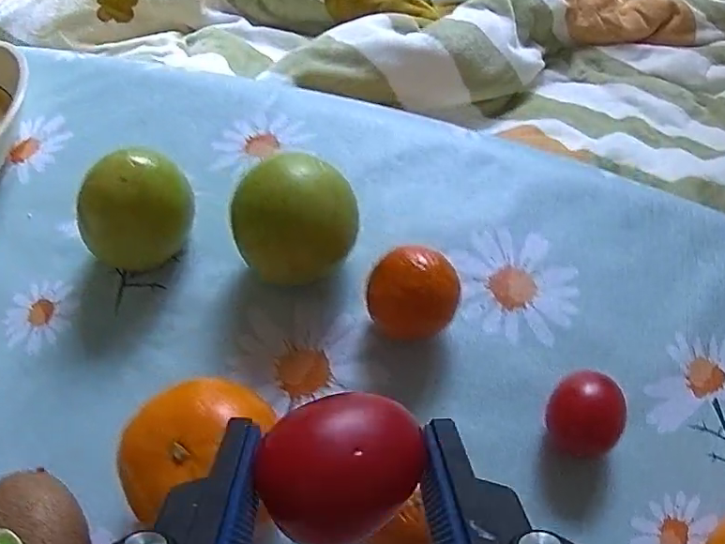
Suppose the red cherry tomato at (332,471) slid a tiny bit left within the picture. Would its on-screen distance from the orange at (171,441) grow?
no
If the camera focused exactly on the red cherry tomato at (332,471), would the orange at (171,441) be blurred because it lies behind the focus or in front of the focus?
behind the focus
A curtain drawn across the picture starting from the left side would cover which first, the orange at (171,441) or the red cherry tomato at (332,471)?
the orange
